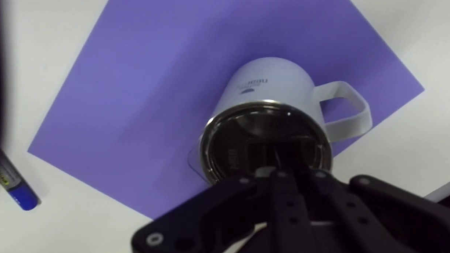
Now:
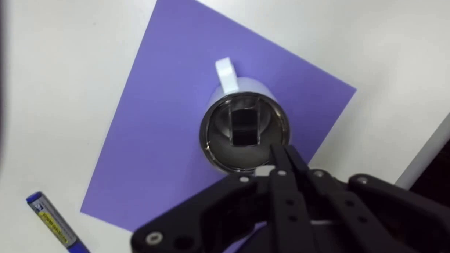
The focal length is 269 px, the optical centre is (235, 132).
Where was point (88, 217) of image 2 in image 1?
[38, 160]
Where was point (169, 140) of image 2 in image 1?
[162, 91]
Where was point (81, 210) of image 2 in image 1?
[29, 150]
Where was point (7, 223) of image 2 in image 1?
out of view
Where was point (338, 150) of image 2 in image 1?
[372, 153]
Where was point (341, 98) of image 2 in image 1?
[404, 92]
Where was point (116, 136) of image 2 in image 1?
[88, 68]
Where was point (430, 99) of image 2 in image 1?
out of view
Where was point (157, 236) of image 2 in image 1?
on the gripper
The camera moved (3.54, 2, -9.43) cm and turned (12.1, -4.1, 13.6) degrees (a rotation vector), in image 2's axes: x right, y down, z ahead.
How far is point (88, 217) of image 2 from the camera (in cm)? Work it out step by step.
In image 1: (38, 160)
Lens distortion: small
With the camera's turn undone = (38, 160) rotated by (-12.1, 4.1, -13.6) degrees = (74, 261)
Disparity in y = 261 - 217 = 44 px
Pixels from centre = 261 - 132 = 129 px
Depth = (focal length * move down - pixels from centre * move ahead) / disparity = (269 * 2 - 129 * (-9.43)) / 44 = (538 - (-1216.47)) / 44 = 1754.47 / 44 = 39.9 cm
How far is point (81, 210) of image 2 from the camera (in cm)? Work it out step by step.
In image 1: (29, 150)
Lens distortion: small
With the camera's turn undone = (29, 150) rotated by (-12.1, 4.1, -13.6) degrees = (64, 253)
Disparity in y = 253 - 210 = 43 px
Pixels from centre = 253 - 132 = 121 px
Depth = (focal length * move down - pixels from centre * move ahead) / disparity = (269 * 2 - 121 * (-9.43)) / 43 = (538 - (-1141.03)) / 43 = 1679.03 / 43 = 39.0 cm
